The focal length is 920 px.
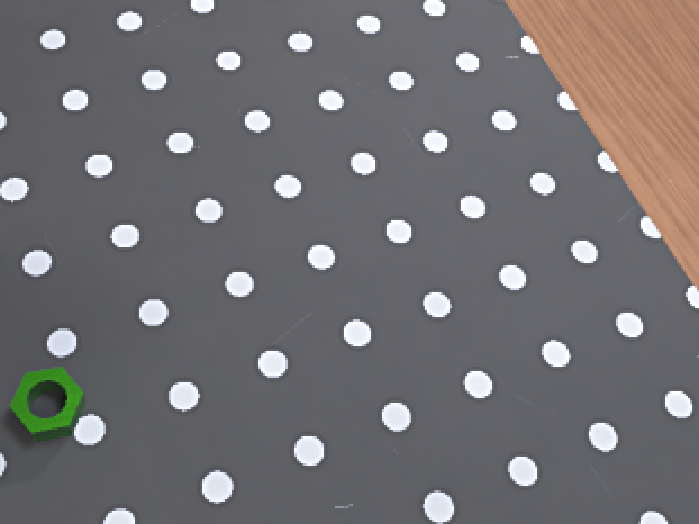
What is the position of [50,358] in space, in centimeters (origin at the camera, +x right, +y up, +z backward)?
(-13.0, -4.2, -39.6)

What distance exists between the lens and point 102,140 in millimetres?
449

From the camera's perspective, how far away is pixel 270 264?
432 millimetres

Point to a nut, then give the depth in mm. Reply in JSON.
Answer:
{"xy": [34, 390], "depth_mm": 379}

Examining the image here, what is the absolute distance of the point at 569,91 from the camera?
1565 millimetres

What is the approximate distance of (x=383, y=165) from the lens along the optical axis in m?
0.47

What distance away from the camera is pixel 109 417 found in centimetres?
38.8

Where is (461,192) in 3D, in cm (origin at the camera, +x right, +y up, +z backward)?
(5.7, 3.5, -46.7)

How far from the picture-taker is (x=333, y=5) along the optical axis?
51.1cm

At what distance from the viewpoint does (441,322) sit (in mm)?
432

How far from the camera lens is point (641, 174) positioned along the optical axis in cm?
150.6
